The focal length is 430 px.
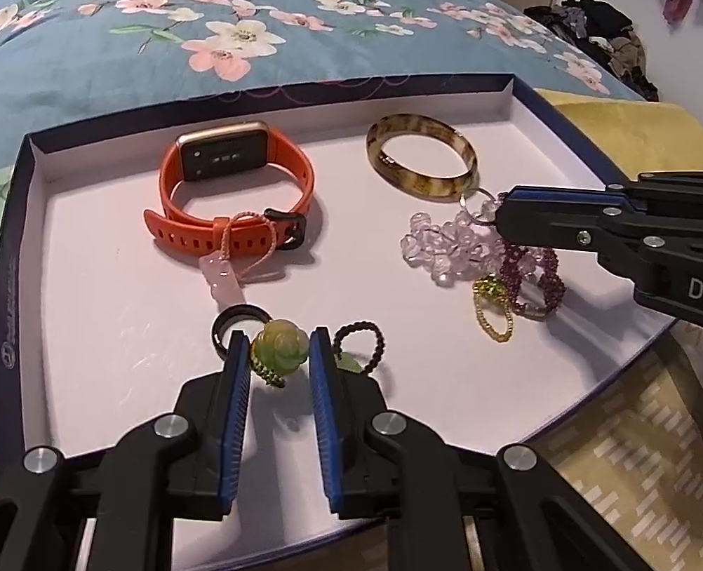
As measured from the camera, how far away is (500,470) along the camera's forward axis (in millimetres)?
74

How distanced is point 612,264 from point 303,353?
104 millimetres

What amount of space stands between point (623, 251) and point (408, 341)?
8.3 cm

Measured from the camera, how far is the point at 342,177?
0.207 metres

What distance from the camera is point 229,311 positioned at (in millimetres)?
149

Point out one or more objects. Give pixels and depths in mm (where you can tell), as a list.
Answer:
- green flower bead [281, 346]: 124 mm
- black ring [234, 325]
- amber bangle [422, 160]
- white tray [76, 314]: 138 mm
- orange smartwatch [234, 195]: 187 mm

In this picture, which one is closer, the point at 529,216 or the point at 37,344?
the point at 37,344

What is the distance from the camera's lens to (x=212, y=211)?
179 mm

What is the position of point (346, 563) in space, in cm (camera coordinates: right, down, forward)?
(0.2, 8.5, 11.2)

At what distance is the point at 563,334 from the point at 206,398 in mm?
151

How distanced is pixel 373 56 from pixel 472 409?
0.436 metres

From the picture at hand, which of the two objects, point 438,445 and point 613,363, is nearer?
point 438,445

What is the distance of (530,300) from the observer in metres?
0.181

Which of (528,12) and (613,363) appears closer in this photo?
(613,363)

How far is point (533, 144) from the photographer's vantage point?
26.2 cm

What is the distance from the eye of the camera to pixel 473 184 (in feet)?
0.727

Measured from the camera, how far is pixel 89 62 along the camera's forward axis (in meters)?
0.324

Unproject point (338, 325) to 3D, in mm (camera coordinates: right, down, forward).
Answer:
(-5, 15, 159)
